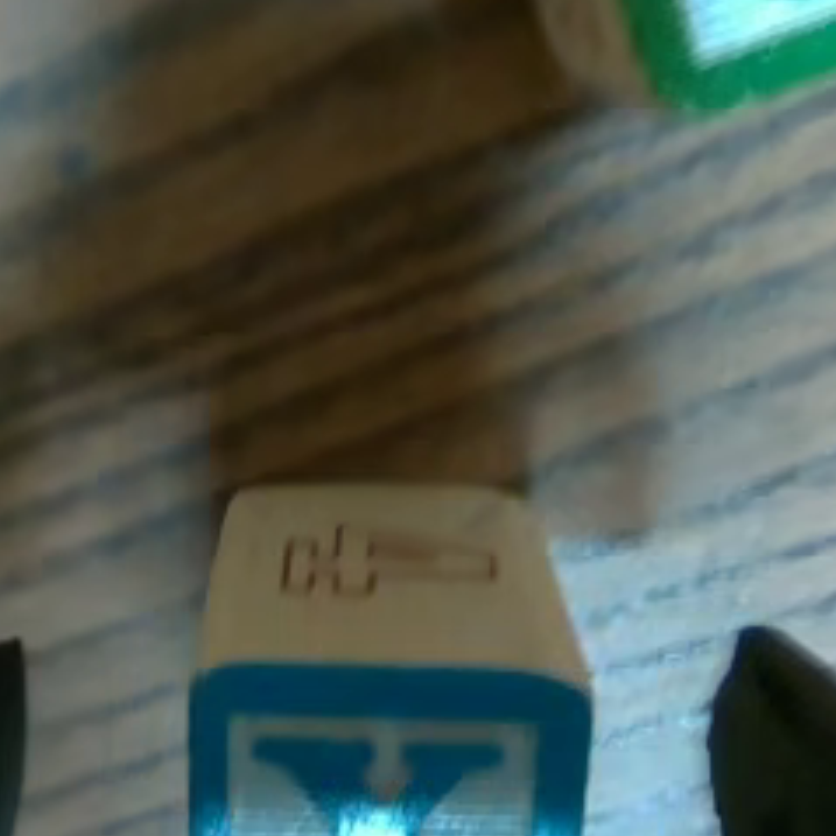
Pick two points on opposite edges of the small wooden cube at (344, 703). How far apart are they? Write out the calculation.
Physical size ≈ 2.8 cm
Edge pixels: (194, 703), (589, 703)
Size in the image = 589 − 194 = 395 px
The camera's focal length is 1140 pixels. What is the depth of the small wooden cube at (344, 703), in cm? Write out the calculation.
Distance = focal length × physical size ÷ size in the image = 1140 × 2.8 ÷ 395 = 8.1 cm
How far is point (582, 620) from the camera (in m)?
0.113
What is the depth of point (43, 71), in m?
0.100
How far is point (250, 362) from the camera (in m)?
0.107
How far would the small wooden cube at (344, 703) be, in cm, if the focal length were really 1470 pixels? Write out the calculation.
Distance = focal length × physical size ÷ size in the image = 1470 × 2.8 ÷ 395 = 10.4 cm
